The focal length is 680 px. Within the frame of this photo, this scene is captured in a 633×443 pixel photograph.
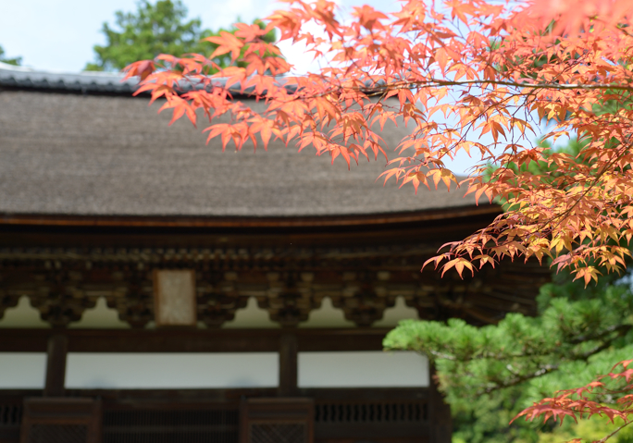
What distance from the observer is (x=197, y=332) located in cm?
568

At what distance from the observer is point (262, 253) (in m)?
5.08

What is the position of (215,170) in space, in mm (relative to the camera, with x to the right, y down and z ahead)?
(-964, -482, 6504)

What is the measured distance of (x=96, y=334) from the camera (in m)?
5.63

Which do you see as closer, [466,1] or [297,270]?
[466,1]

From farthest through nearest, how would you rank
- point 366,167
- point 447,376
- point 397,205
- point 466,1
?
point 366,167, point 397,205, point 447,376, point 466,1

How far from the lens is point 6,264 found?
17.3ft

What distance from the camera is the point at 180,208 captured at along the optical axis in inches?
204

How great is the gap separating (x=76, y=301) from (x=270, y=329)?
1.61 metres

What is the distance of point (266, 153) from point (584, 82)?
4960mm

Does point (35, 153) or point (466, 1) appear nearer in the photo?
point (466, 1)

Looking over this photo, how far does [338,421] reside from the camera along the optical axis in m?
5.48

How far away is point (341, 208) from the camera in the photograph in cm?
536

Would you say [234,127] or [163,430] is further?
[163,430]

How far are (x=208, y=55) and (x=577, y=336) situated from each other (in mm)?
17431

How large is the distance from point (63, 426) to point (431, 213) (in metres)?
3.30

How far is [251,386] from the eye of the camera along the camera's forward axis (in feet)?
18.3

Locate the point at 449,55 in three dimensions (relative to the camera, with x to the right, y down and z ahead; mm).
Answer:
(442, -550, 2269)

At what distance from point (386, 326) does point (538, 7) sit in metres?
4.45

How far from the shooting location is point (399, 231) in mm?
5001

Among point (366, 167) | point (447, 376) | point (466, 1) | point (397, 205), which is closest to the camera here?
point (466, 1)

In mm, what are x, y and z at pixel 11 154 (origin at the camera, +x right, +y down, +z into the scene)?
(-2944, -639, 6648)

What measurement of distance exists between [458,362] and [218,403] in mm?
2138
